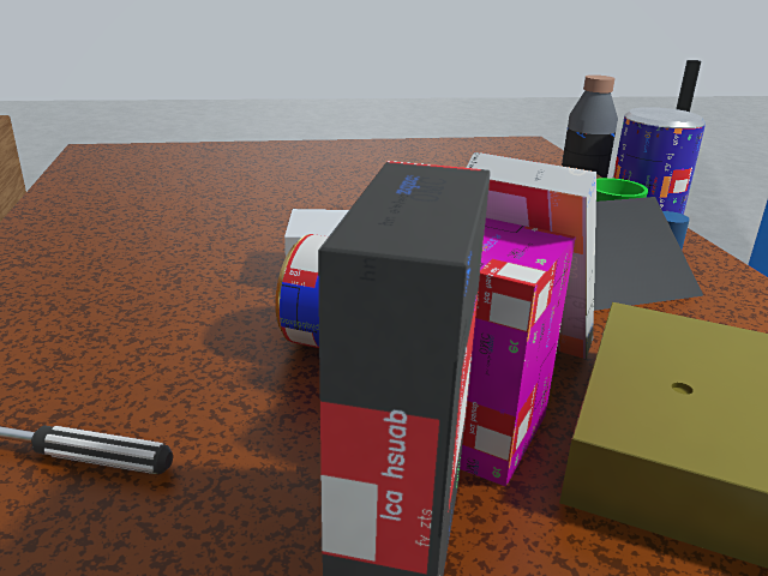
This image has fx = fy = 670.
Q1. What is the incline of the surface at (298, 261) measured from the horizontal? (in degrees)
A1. 35

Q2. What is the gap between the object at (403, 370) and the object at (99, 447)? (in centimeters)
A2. 10.2

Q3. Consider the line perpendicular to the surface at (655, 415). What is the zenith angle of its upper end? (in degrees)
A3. 0

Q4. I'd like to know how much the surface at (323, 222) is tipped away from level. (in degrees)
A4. 0

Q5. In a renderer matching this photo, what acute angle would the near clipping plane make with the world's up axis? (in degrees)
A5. 26

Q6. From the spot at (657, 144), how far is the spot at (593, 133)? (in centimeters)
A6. 8.5

